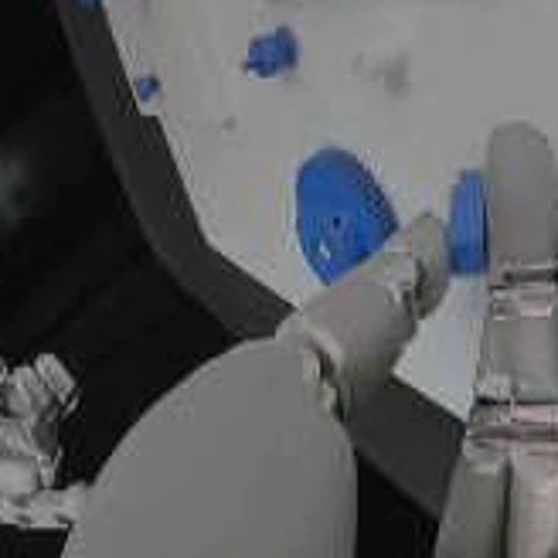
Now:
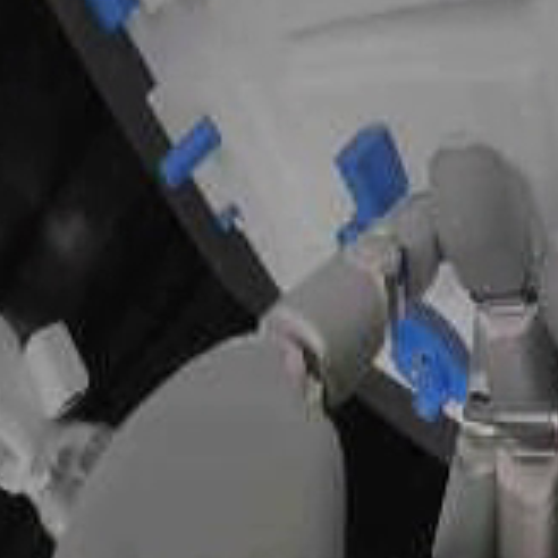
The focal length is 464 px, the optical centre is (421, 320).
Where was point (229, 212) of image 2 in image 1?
[146, 84]
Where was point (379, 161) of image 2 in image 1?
out of view
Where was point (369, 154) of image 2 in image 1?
out of view
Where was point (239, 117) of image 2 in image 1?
out of view
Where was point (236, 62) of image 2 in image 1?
out of view
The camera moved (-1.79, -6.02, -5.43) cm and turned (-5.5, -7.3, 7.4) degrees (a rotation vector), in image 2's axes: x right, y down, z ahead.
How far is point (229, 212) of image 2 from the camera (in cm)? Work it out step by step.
Match in image 1: (146, 84)
Lens distortion: too large to triangulate
Depth by eye ≈ 30.8 cm
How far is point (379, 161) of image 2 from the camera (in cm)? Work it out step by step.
Match in image 1: out of view, so can't triangulate
Depth by eye ≈ 14.7 cm
